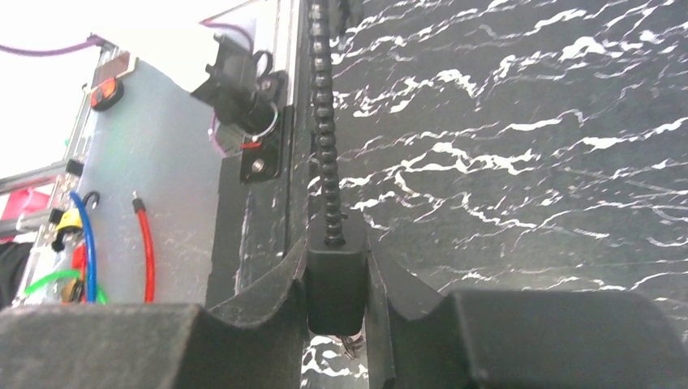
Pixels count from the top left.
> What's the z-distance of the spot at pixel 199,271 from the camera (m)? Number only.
0.510
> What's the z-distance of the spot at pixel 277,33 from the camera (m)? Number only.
0.638
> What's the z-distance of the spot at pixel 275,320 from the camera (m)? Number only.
0.064
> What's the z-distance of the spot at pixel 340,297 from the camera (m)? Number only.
0.110
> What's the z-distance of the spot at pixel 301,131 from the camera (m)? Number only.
0.535
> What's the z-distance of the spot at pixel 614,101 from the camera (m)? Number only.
0.372
